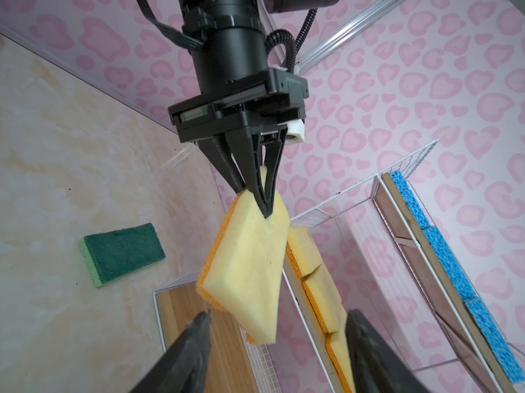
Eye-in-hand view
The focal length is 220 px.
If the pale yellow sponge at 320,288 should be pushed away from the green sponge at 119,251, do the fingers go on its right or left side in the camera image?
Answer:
left
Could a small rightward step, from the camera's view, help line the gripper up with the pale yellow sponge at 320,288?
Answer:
yes
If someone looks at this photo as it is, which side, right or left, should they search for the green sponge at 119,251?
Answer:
left
